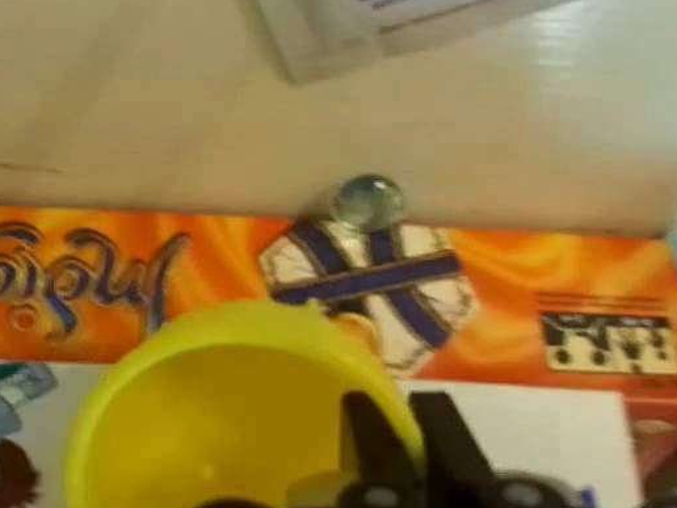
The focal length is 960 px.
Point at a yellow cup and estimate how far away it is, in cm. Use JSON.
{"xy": [225, 439], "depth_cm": 18.6}
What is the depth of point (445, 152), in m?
0.230
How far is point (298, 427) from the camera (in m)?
0.185
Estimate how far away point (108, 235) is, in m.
0.240
